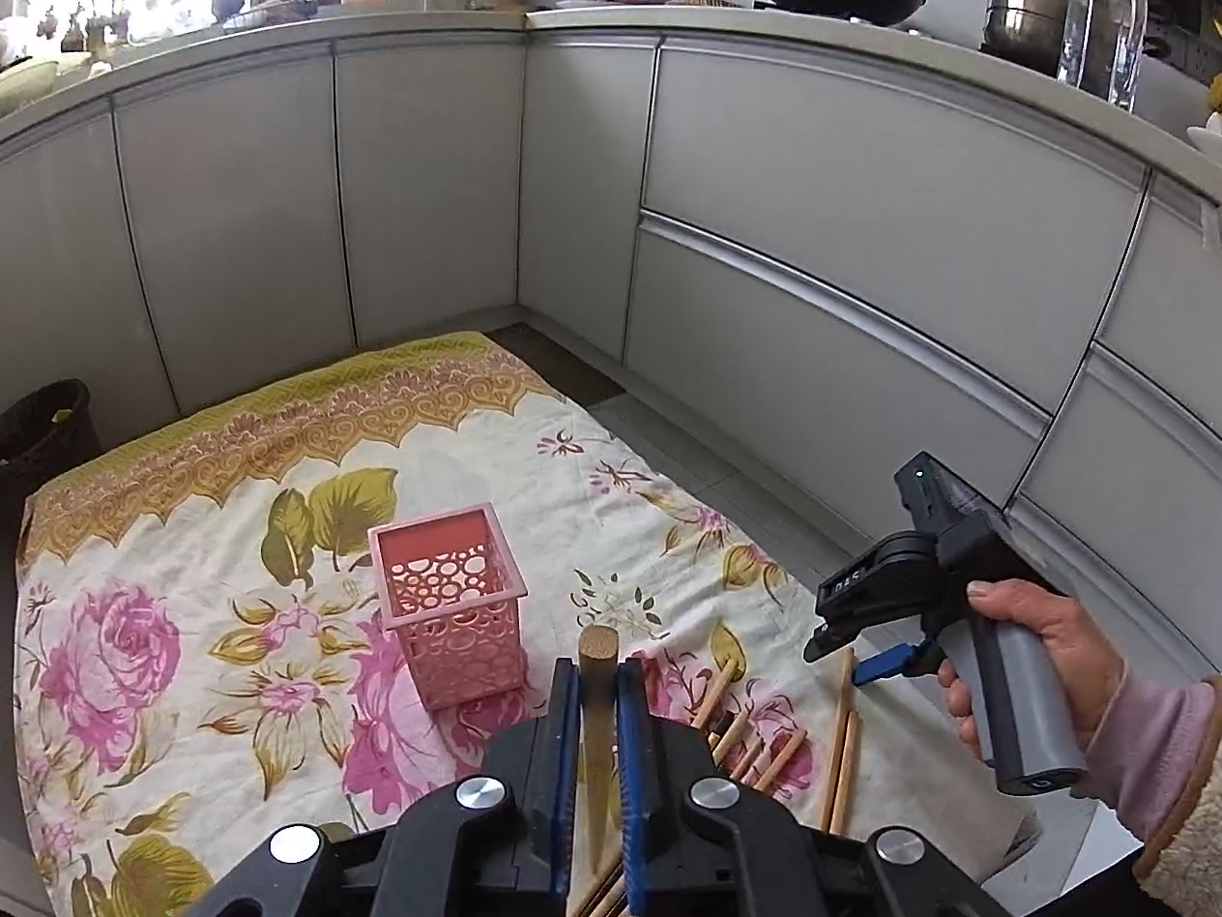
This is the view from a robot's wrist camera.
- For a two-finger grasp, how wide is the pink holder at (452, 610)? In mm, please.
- 77 mm or so.
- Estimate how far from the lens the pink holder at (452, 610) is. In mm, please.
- Somewhere near 300 mm.
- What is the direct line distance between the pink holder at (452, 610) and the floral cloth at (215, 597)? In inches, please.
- I'd say 9.8 in.
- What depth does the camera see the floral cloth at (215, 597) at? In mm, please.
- The depth is 398 mm.
